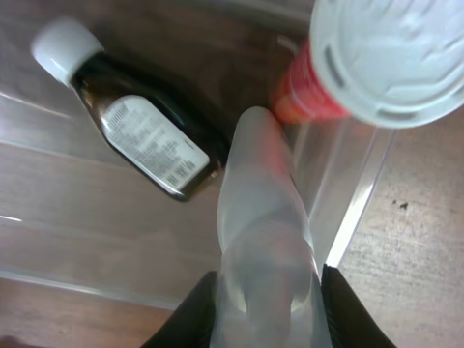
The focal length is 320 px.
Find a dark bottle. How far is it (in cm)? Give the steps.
Pixel: (155, 129)
Edge pixels: (42, 32), (212, 175)
Size in the image = sqrt((212 - 42)**2 + (175 - 32)**2) = 222 px
Real size ~ 11.4 cm
Distance from the camera = focal length * real size / size in the image = 320 * 11.4 / 222 = 16.4 cm
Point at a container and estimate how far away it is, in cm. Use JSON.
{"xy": [397, 59], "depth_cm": 6.2}
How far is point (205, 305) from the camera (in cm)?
7.5
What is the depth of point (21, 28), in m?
0.184
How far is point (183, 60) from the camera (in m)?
0.188
